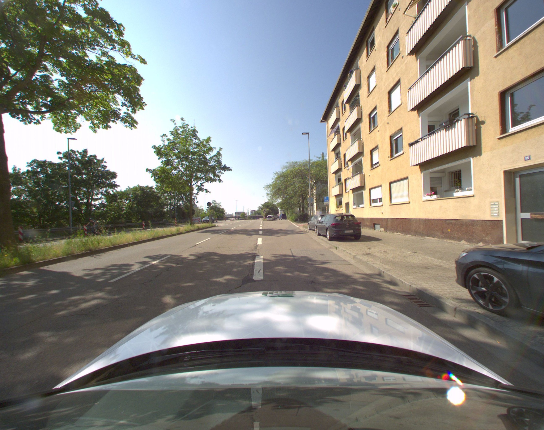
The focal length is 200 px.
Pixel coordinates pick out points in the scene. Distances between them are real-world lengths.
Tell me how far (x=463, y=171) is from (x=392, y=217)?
4353 mm

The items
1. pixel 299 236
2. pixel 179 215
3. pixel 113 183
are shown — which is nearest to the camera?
pixel 299 236

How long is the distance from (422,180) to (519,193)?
341 cm

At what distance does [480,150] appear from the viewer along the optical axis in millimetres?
7054

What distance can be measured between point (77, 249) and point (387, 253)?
38.5 feet

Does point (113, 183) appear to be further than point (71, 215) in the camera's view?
Yes

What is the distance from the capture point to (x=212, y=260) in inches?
277

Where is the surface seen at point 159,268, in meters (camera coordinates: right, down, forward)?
(-3.53, 1.63, 6.17)

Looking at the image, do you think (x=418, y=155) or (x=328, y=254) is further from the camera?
(x=418, y=155)

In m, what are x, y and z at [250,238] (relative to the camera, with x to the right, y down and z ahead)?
(-1.69, 1.60, 13.36)

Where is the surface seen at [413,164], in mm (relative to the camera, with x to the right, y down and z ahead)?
(6919, -2420, 10237)

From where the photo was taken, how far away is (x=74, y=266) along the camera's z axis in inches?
253

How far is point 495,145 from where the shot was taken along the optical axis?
259 inches

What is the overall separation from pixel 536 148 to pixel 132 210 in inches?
1641

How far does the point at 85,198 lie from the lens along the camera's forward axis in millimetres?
25254

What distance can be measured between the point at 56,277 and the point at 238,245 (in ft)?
21.4

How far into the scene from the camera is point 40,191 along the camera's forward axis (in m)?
20.9

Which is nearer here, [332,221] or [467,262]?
[467,262]

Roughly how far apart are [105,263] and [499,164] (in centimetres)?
1329

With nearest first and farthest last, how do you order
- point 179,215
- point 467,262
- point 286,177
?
point 467,262, point 286,177, point 179,215

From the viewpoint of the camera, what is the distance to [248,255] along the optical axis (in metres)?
7.80

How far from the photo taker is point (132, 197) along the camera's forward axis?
34774mm

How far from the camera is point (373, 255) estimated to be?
6.86m
